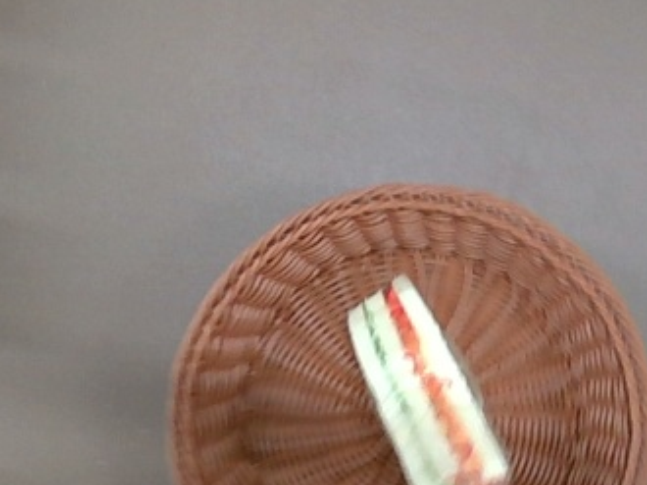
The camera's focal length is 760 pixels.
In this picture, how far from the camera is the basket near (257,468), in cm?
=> 49 centimetres
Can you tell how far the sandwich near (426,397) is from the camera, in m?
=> 0.40 metres
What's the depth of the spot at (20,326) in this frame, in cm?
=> 53 centimetres
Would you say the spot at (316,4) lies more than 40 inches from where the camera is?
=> no
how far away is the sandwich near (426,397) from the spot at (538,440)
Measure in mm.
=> 123 millimetres
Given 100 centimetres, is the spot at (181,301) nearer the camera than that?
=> yes
